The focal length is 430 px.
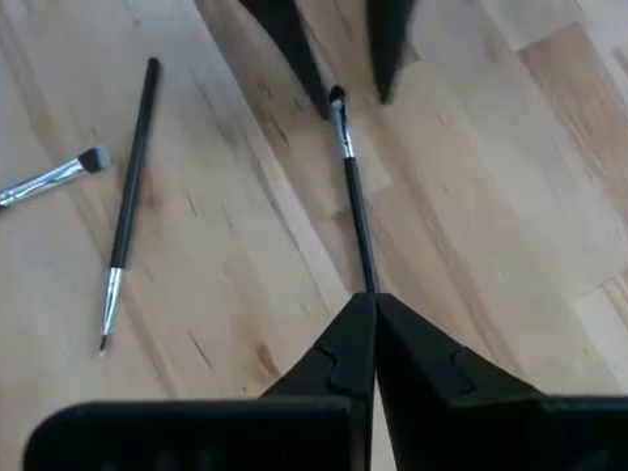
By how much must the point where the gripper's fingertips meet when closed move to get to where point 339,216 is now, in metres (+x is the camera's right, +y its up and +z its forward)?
(-0.004, 0.028, 0.092)

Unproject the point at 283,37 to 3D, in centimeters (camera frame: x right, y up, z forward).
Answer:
(-1.2, 7.7, 16.6)

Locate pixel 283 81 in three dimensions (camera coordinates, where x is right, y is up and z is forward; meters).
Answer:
(-0.015, 0.077, 0.213)

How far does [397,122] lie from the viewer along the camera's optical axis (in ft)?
0.68

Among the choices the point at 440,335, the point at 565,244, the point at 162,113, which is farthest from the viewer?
the point at 162,113

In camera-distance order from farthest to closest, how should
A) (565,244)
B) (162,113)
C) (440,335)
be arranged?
(162,113), (565,244), (440,335)

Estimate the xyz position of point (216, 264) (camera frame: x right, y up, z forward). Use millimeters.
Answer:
(-45, -14, 199)

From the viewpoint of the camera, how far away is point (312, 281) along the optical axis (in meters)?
0.20

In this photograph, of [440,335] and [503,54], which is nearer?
[440,335]

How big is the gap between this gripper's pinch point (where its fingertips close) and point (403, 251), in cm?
9.2

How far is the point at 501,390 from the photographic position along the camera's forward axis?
0.06 meters

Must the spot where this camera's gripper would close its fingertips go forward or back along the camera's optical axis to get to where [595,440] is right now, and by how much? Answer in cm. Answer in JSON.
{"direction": "back", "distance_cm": 7.5}

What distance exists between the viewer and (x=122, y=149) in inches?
8.31

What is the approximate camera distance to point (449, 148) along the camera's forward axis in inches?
7.97

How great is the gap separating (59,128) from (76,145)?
13mm

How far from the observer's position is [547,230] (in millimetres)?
193

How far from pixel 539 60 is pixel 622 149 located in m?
0.06

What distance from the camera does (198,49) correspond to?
218mm

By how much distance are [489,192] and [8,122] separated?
238 mm

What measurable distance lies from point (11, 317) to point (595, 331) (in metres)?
0.27

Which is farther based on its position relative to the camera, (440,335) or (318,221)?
(318,221)

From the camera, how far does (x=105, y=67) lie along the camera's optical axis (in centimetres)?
21.9

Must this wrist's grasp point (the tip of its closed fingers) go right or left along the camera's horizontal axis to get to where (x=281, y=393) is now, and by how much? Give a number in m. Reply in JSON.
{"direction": "left", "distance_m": 0.021}

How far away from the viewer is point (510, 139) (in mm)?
202

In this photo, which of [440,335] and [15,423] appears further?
[15,423]

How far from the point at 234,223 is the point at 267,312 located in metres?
0.04

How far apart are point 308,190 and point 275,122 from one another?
1.50 inches
